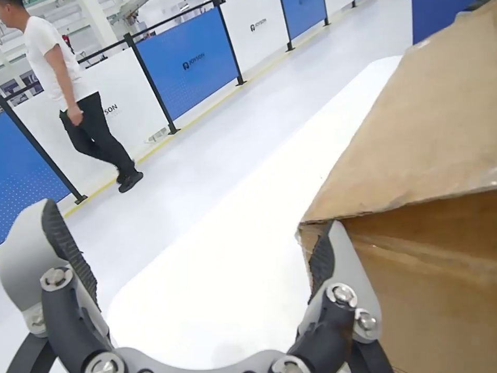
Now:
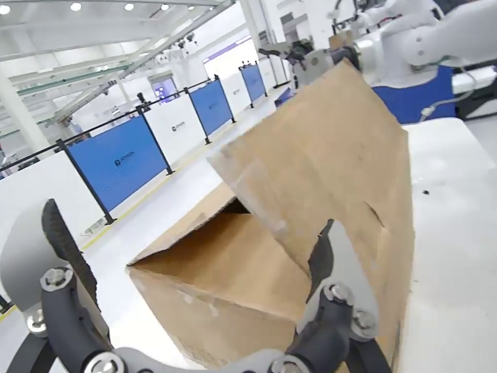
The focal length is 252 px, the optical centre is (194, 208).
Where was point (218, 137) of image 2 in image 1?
[304, 42]
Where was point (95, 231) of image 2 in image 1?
[158, 139]
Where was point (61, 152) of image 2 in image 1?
[129, 49]
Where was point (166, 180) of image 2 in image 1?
[236, 92]
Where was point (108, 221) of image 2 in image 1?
[172, 131]
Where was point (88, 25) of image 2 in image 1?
out of view
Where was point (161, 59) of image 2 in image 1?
out of view
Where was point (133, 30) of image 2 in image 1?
out of view
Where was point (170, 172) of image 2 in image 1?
[241, 82]
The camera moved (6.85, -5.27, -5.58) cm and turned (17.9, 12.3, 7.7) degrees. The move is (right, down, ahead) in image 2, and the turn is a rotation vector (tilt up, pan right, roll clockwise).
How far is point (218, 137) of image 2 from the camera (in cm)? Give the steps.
Same point in image 1: (304, 42)
Lens distortion: too large to triangulate
Depth: about 492.0 cm
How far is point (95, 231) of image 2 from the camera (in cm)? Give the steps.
Same point in image 1: (158, 139)
Lens distortion: small
With the camera's turn undone = (158, 139) rotated by (-17.9, -12.3, -7.7) degrees = (98, 227)
Disparity in y = 227 - 231 = -4 px, too small to triangulate
Depth: about 314.2 cm
